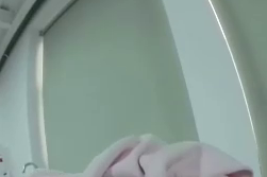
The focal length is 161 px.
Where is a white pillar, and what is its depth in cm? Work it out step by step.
Position in the image: (211, 63)
Opposite edges: (182, 73), (233, 58)
Size in pixels = sqrt((233 - 182)^2 + (73 - 58)^2) = 53 px
Actual size ≈ 22.1 cm
Depth = focal length * actual size / size in pixels = 161 * 22.1 / 53 = 67.1 cm
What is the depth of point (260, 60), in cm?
64.7
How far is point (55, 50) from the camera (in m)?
1.532
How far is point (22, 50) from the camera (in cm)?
167.5
